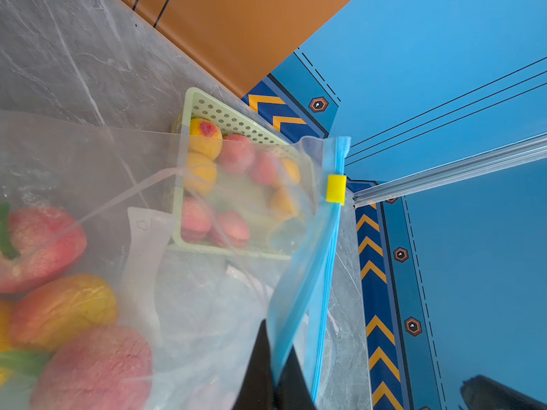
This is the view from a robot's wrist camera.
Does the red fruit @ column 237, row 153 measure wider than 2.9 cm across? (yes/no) Yes.
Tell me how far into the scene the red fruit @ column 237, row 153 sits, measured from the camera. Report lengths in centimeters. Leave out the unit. 38.6
